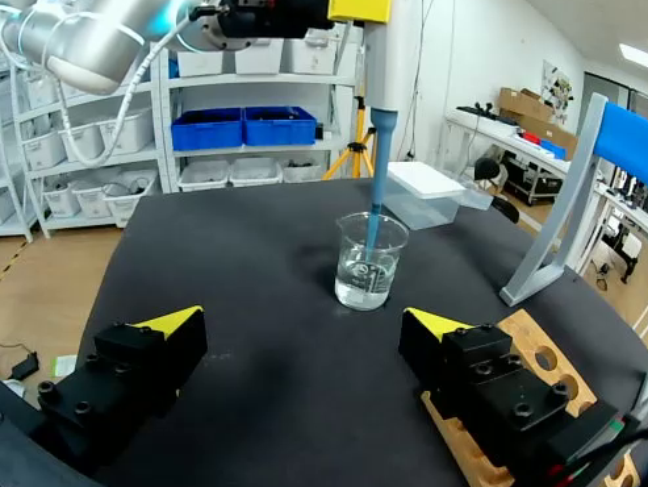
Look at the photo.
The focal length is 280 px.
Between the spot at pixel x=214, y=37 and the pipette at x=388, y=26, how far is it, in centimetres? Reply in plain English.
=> I get 20.2 centimeters.
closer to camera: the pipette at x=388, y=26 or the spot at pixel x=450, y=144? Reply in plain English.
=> The pipette at x=388, y=26 is nearer the lens.
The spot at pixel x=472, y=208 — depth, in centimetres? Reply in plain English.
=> 49.5 centimeters from the camera.
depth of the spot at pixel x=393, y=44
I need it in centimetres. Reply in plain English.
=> Approximately 14.4 centimeters.
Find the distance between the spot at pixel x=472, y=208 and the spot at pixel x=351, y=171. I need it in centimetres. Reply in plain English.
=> Roughly 131.3 centimeters in a straight line.
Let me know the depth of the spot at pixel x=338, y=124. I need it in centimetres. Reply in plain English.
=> 200.5 centimeters from the camera.
